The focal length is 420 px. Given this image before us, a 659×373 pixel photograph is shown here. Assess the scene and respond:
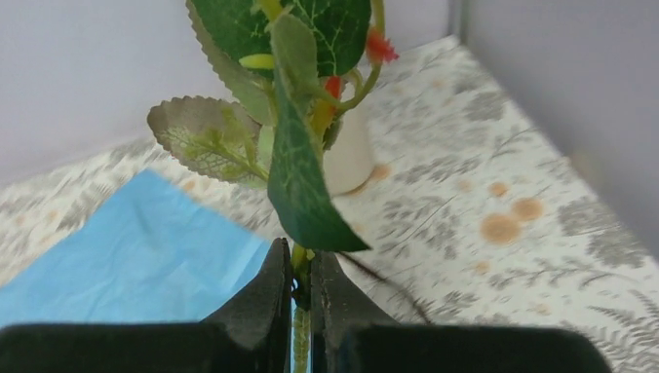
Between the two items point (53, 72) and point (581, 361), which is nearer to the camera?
point (581, 361)

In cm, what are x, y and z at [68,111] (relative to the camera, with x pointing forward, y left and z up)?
(63.7, 40.9, 11.8)

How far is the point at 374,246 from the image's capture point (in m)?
0.479

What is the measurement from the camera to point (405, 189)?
1.713 feet

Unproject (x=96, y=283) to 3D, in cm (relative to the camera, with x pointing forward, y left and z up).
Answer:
(50.7, 29.2, -12.2)

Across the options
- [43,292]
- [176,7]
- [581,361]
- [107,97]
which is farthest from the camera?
[107,97]

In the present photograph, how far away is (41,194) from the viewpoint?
2.112 feet

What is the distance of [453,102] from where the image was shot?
0.601 m

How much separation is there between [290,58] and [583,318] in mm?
413

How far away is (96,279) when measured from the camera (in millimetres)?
512

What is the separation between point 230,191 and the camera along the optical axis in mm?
572

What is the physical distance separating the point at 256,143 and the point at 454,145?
1.524 ft

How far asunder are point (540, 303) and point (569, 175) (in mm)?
165

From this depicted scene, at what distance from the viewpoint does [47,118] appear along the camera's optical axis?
0.633 metres

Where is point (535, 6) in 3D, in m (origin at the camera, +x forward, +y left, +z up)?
(0.519, -0.245, 0.215)

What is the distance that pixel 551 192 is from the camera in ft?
1.585

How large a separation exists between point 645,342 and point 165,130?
0.434 meters

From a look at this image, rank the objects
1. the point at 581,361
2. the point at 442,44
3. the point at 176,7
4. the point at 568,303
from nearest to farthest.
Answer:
the point at 581,361
the point at 568,303
the point at 176,7
the point at 442,44

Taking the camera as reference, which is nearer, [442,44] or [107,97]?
[107,97]

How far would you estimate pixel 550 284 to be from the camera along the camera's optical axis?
41.9cm

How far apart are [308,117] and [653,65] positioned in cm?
42.2

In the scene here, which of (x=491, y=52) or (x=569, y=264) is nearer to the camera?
(x=569, y=264)

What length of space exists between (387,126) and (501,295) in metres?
0.274
